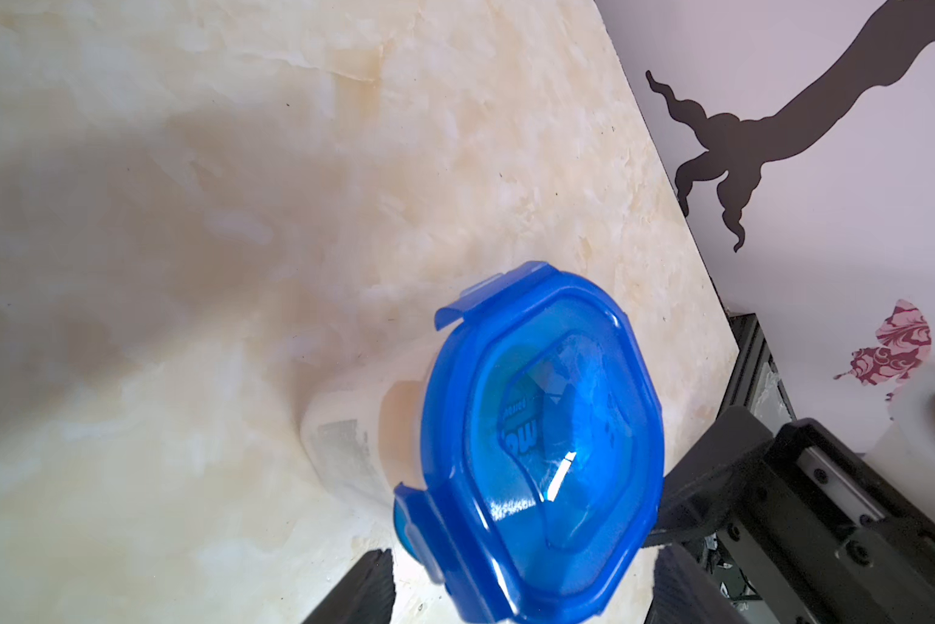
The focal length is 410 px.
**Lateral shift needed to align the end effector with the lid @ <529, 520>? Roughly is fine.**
Right: 2 millimeters.

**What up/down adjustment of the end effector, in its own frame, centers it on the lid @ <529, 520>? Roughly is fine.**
Up: 8 millimeters.

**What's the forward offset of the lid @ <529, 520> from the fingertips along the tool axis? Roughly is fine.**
7 millimeters.

